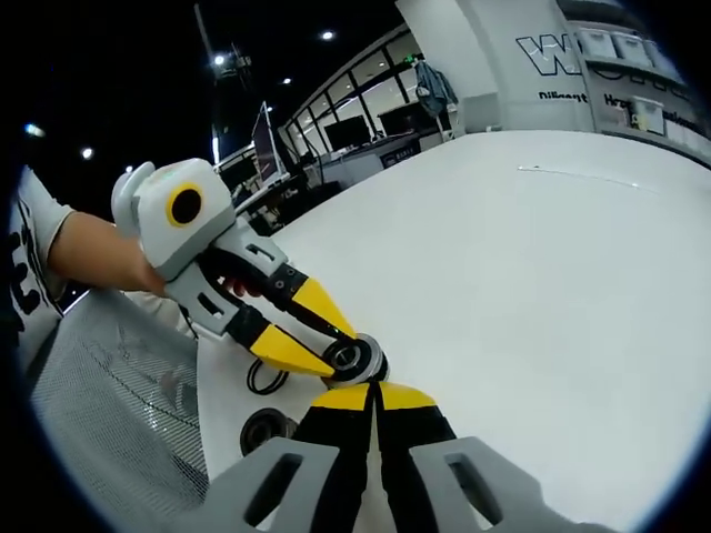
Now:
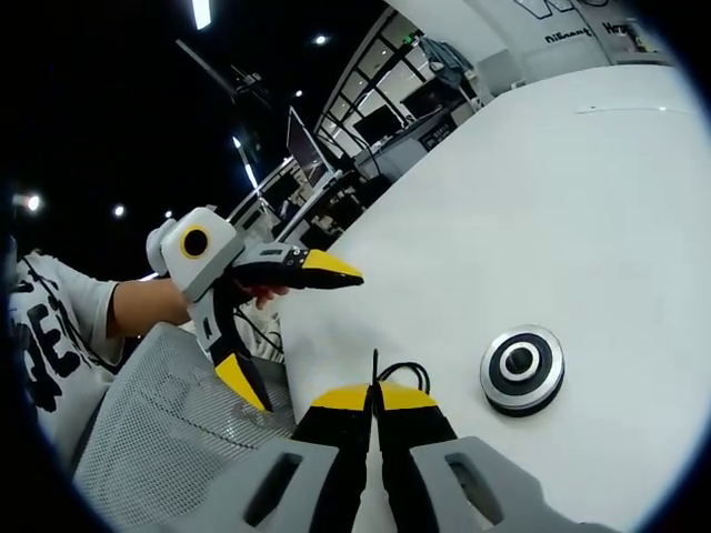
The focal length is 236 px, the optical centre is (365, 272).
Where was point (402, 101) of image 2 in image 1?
[380, 115]
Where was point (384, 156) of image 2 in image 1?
[344, 164]
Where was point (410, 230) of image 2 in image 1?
[323, 244]
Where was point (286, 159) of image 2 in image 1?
[253, 142]
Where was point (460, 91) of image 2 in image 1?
[436, 121]
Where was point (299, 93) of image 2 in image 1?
[287, 81]
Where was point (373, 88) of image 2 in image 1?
[358, 95]
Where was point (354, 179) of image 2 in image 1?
[302, 183]
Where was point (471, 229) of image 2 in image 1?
[365, 254]
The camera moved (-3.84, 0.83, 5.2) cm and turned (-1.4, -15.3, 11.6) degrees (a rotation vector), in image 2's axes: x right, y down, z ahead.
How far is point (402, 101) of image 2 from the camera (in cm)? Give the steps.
In image 1: (380, 115)
Lens distortion: too large to triangulate
Depth ≈ 254.5 cm
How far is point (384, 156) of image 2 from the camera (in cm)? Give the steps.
In image 1: (344, 164)
Lens distortion: too large to triangulate
Depth ≈ 205.1 cm
